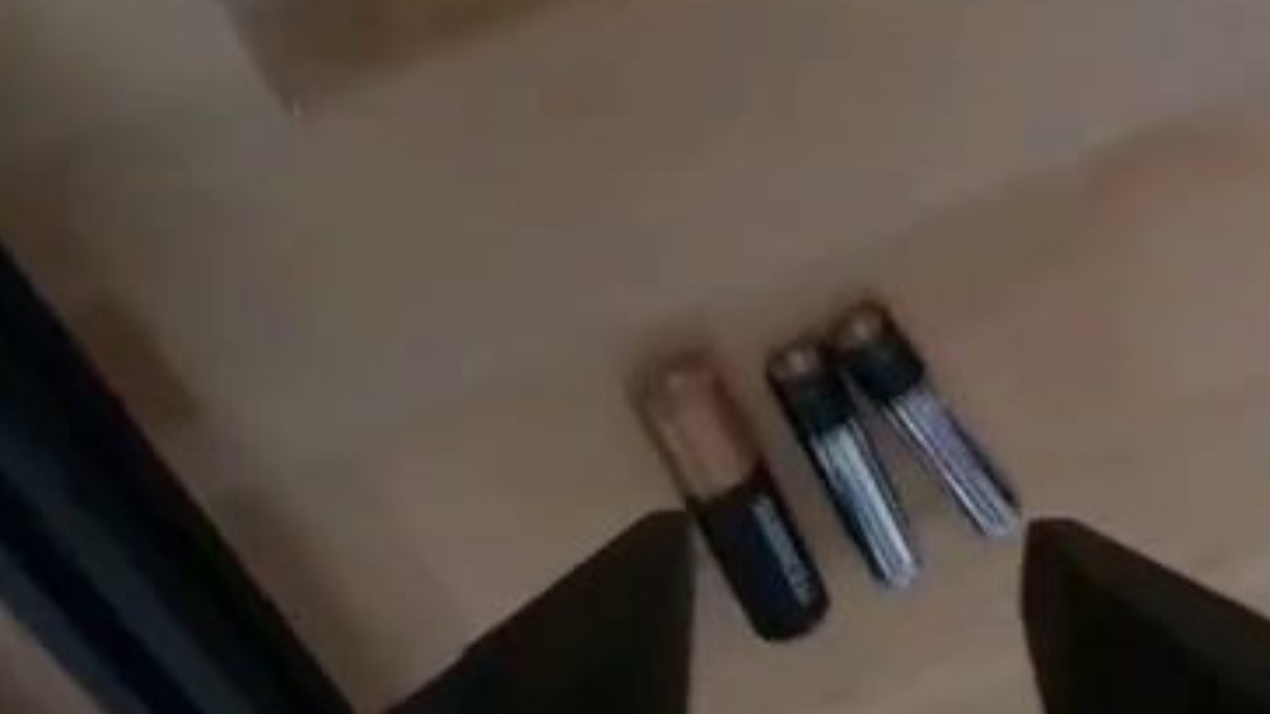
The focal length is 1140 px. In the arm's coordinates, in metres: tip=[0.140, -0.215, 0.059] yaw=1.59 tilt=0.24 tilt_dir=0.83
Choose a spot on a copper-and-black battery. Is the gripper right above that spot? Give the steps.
Copper-and-black battery: pixel (690, 411)
Where the gripper would land: (742, 280)
Gap right in the picture ≈ -0.008 m
Gap up in the picture ≈ -0.018 m
Picture right, in the arm's axes = (cos(yaw), sin(yaw)) = (cos(1.59), sin(1.59)) = (-0.019, 1.000)
Picture up, in the arm's axes = (-sin(yaw), cos(yaw)) = (-1.000, -0.019)
Move = gap right * picture right + gap up * picture up = -0.008 * (-0.019, 1.000) + (-0.018) * (-1.000, -0.019) = (0.018, -0.008) m
New position = tip + move = (0.140, -0.215) + (0.018, -0.008) = (0.158, -0.223) m
Distance to move = sqrt(0.018^2 + (-0.008)^2) = 0.01970 m
Lined up (within 0.02 m)? 0.01970 < 0.02, so yes
